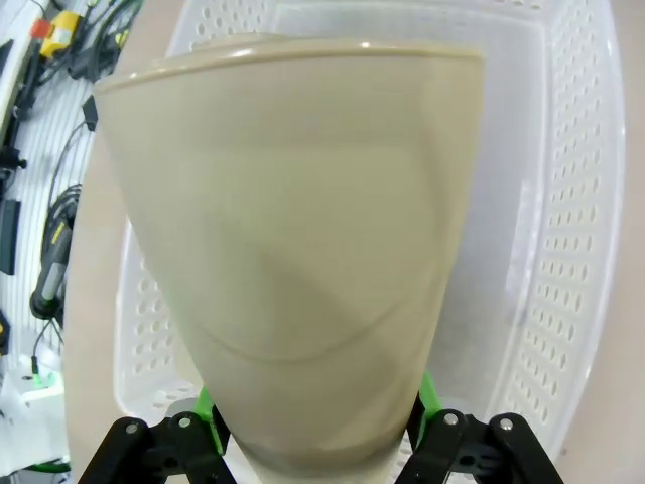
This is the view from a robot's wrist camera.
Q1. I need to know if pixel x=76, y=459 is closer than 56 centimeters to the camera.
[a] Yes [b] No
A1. a

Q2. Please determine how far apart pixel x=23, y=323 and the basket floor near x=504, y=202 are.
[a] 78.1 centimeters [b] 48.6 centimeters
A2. a

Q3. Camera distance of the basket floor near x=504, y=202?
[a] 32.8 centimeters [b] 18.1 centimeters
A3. b

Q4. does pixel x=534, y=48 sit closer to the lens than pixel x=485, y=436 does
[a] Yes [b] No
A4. b

